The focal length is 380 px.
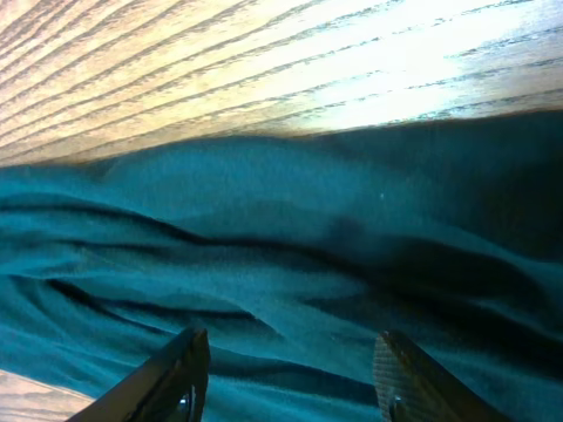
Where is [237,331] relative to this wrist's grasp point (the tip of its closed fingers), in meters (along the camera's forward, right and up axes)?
(0.089, -0.023, -0.023)

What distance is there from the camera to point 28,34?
19.6 cm

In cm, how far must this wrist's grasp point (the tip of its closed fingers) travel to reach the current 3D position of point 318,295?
5.9

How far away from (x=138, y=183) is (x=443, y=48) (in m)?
0.14

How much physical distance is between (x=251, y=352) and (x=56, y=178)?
5.31 inches

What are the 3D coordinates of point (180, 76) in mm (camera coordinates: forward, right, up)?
(163, -43, 57)

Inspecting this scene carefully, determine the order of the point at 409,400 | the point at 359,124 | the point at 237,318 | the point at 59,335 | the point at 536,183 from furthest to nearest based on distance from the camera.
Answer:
the point at 59,335 → the point at 237,318 → the point at 359,124 → the point at 536,183 → the point at 409,400

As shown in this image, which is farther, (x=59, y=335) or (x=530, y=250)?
(x=59, y=335)

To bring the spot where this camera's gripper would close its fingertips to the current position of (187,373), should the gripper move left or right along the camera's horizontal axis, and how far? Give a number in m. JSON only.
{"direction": "left", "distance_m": 0.022}

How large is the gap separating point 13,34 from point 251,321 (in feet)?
0.64

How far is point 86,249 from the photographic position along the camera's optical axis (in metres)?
0.21

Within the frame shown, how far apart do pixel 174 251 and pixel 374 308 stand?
0.10 m

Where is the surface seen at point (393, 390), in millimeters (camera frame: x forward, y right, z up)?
(83, 25, -40)

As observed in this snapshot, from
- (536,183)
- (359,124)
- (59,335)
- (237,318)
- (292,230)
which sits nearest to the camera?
(536,183)

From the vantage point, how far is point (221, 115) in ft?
0.52

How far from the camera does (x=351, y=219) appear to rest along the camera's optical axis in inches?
5.61

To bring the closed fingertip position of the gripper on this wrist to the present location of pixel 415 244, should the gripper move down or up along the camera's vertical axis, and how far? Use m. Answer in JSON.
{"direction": "up", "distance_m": 0.022}

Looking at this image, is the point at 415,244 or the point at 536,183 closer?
the point at 536,183

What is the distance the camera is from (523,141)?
0.11 meters

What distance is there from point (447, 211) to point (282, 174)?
0.06 metres

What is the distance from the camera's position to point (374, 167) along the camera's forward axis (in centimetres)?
13.0

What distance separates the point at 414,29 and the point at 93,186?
6.22 inches

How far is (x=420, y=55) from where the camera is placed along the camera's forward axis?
0.12 m

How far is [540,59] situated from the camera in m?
0.11

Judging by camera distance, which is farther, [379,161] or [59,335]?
[59,335]

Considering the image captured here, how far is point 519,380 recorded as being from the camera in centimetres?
12.8

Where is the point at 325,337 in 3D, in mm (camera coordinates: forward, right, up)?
(157, 18, -52)
